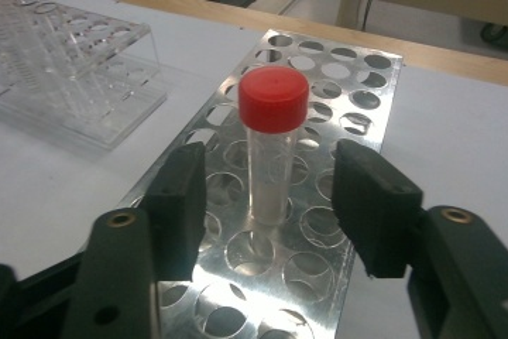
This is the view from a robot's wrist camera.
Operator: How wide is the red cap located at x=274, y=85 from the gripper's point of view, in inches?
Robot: 0.8 in.
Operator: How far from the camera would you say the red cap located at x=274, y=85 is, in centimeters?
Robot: 8.4 cm.
